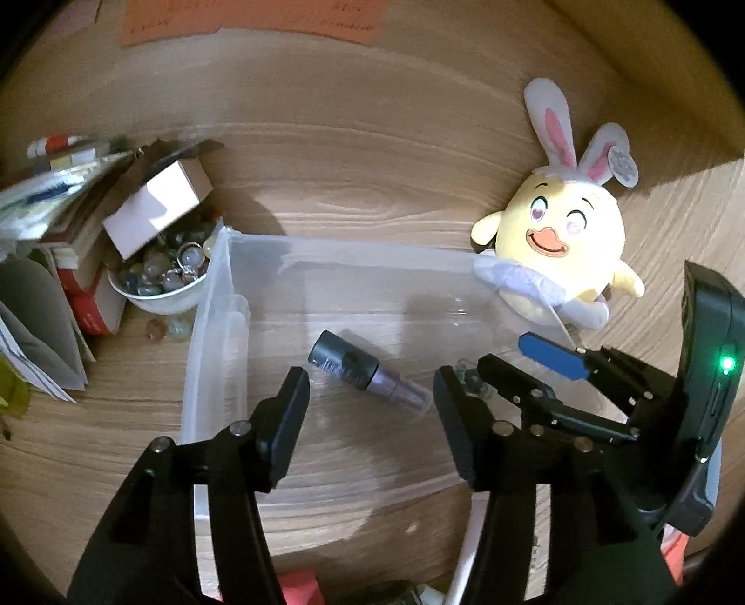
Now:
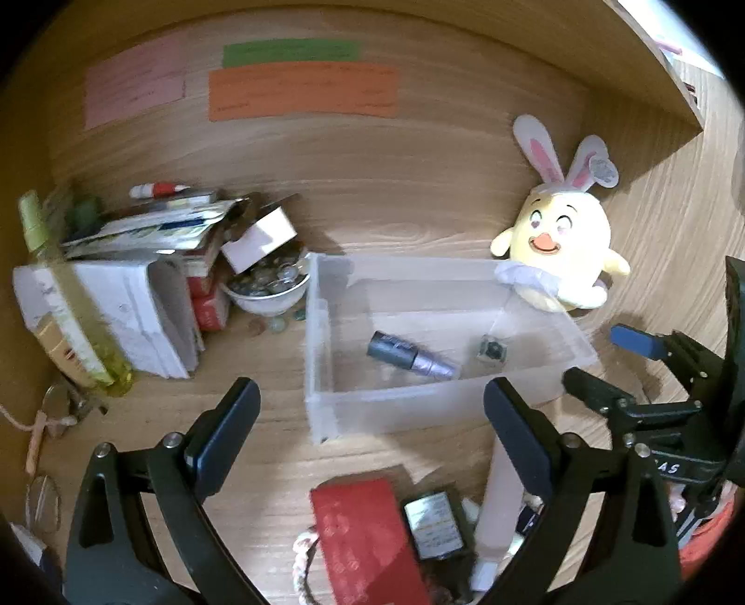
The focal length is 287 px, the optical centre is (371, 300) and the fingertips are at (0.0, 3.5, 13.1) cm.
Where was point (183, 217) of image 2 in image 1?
[48, 185]
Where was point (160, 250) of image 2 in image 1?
[12, 238]
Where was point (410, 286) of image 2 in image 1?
[366, 280]
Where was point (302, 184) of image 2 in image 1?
[229, 128]
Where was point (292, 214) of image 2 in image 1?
[210, 171]
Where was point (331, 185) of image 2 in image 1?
[270, 131]
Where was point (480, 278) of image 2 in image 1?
[454, 270]
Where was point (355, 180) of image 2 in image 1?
[304, 126]
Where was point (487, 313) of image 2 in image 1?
[461, 321]
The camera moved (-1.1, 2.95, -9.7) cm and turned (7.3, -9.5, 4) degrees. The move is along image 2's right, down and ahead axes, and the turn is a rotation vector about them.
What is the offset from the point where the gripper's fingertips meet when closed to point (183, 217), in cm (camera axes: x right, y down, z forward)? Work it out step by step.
Match in image 1: (48, 185)
Lens distortion: too large to triangulate
Estimated depth ≈ 19.9 cm
Right of the camera ≈ -16.1 cm
Down from the camera ≈ -7.1 cm
Offset = (right, down, depth) − fingertips = (-16.1, -7.1, 19.9) − (0.0, 3.5, 13.1) = (-16.1, -10.6, 6.8) cm
Is that point where the fingertips would close? no
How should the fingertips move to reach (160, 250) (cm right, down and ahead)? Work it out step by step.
Match in image 1: (12, 238)
Lens distortion: noticeable, but triangulation still works here
Without the rotation = (12, 238) rotated by (-7.3, 9.5, -4) degrees = (115, 302)
Disparity in y = 302 − 250 = 52 px
Pixels from centre = 302 − 300 = 2 px
Depth = (focal length × move down − pixels from centre × move ahead) ÷ disparity = (287 × 2.95 − 2 × (-9.7)) ÷ 52 = (846.65 − (-19.4)) ÷ 52 = 866.05 ÷ 52 = 16.7 cm
Right of the camera ≈ -15.6 cm
Down from the camera ≈ -3.8 cm
Offset = (right, down, depth) − fingertips = (-15.6, -3.8, 16.7) − (0.0, 3.5, 13.1) = (-15.6, -7.3, 3.6) cm
Is that point where the fingertips would close? no
